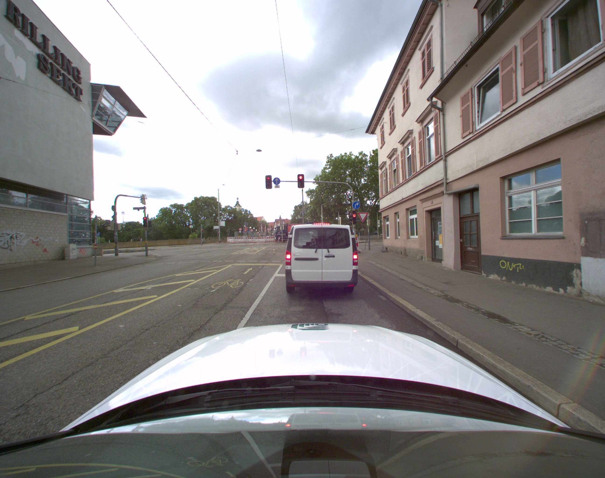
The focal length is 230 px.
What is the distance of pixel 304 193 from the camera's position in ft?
152

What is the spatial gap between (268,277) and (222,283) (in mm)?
1732

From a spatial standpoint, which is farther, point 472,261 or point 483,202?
point 472,261

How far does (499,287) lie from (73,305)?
10.6 metres

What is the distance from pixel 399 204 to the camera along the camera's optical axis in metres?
15.0

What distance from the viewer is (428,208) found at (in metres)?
11.0

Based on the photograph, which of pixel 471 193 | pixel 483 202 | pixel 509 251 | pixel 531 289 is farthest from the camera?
pixel 471 193

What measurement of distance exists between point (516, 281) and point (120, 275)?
14332 millimetres

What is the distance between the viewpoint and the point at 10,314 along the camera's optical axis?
482 centimetres

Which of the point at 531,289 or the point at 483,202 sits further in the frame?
the point at 483,202

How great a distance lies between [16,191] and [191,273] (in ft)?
45.7

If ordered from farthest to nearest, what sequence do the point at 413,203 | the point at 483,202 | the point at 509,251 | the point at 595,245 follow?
the point at 413,203, the point at 483,202, the point at 509,251, the point at 595,245

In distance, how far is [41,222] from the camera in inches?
584

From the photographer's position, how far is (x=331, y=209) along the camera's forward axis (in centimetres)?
4480

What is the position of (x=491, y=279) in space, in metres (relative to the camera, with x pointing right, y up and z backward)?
(5.70, -1.29, -6.97)

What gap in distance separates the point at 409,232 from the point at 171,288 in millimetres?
12713

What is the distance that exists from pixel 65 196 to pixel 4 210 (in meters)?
4.51

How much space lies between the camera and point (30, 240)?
14.0 meters

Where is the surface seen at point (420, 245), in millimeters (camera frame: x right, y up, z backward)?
(6044, -433, -12018)

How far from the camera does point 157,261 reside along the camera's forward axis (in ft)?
51.6

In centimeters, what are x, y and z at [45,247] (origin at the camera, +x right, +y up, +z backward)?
(-1738, -66, -1505)

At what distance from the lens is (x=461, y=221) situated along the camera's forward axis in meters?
8.91

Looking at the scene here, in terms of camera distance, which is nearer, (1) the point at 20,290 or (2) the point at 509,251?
(2) the point at 509,251
